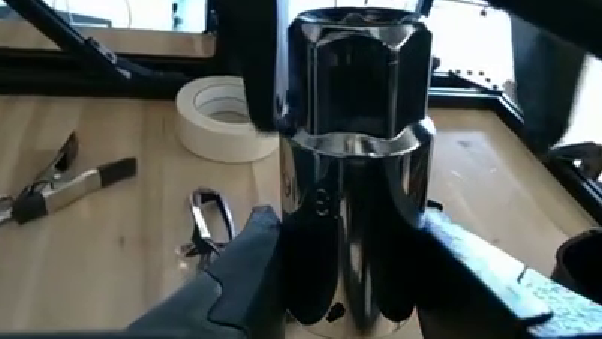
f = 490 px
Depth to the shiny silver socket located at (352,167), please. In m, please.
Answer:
0.082
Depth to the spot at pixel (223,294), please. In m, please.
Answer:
0.068
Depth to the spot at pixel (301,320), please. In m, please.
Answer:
0.097
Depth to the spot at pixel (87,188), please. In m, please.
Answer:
0.429
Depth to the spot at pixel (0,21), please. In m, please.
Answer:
0.650
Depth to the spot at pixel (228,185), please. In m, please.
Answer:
0.473
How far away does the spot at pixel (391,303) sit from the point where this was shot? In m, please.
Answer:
0.094
